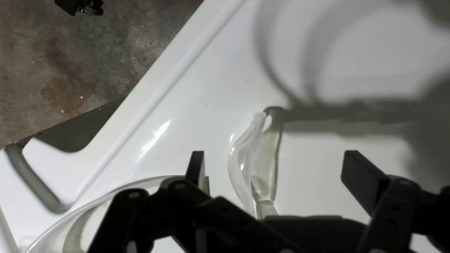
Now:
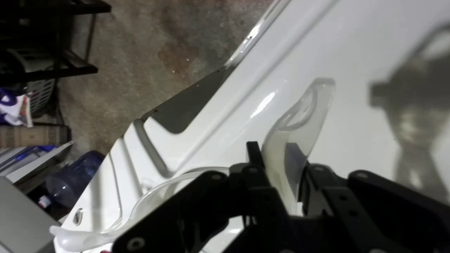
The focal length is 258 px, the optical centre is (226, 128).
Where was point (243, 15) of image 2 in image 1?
[146, 51]
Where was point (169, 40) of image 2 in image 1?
[57, 75]
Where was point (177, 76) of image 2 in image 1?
[67, 116]
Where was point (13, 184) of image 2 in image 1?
out of view
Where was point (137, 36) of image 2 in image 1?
[12, 70]
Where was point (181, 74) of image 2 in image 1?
[73, 113]
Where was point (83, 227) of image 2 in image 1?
out of view
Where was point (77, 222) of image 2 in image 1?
out of view
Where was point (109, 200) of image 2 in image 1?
out of view
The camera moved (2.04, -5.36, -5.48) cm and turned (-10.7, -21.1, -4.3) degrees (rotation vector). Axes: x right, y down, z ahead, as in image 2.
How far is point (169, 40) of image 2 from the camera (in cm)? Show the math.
Same point in image 1: (57, 75)
Lens distortion: small
Without the rotation = (57, 75) rotated by (10.7, 21.1, 4.3) degrees = (171, 26)
Shift in y = 26 − 40 = -14 px
Pixels from centre = 26 − 128 = -102 px
Depth = (focal length × move down − pixels from centre × move ahead) / shift = (258 × (-5.36) − (-102) × (-5.48)) / (-14) = (-1382.88 − 558.96) / (-14) = -1941.84 / (-14) = 138.7 cm
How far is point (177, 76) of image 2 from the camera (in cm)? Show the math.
Same point in image 1: (67, 116)
Lens distortion: small
Without the rotation = (67, 116) rotated by (10.7, 21.1, 4.3) degrees = (178, 64)
Shift in y = 64 − 76 = -12 px
Pixels from centre = 64 − 128 = -64 px
Depth = (focal length × move down − pixels from centre × move ahead) / shift = (258 × (-5.36) − (-64) × (-5.48)) / (-12) = (-1382.88 − 350.72) / (-12) = -1733.6 / (-12) = 144.5 cm
